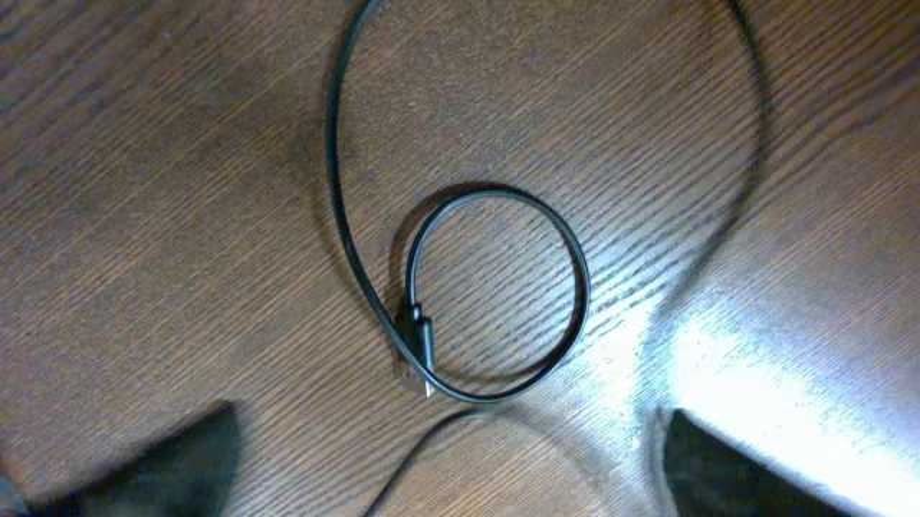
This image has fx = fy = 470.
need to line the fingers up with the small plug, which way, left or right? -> left
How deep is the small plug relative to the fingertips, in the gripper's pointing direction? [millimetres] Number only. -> 71
